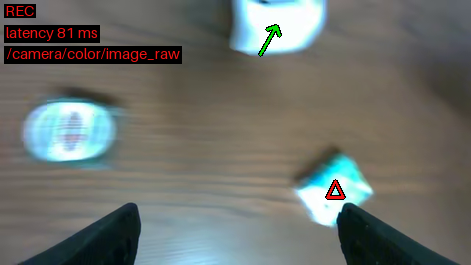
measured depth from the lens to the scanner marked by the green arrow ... 24.7 centimeters.
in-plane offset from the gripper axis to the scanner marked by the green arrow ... 4.1 centimeters to the right, then 6.3 centimeters up.
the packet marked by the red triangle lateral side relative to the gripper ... Right.
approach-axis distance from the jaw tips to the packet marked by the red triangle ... 16.3 centimeters.
